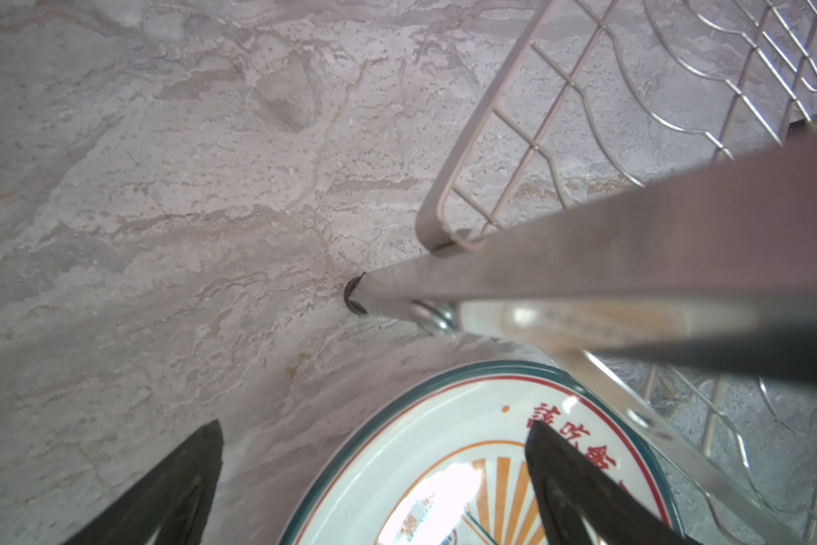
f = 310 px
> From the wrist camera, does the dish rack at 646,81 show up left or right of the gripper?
right
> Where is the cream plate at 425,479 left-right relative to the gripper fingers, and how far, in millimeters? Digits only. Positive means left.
-22
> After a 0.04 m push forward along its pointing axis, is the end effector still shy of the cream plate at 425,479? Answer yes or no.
no
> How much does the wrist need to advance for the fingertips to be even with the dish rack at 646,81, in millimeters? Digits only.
183
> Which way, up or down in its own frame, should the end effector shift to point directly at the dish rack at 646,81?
up
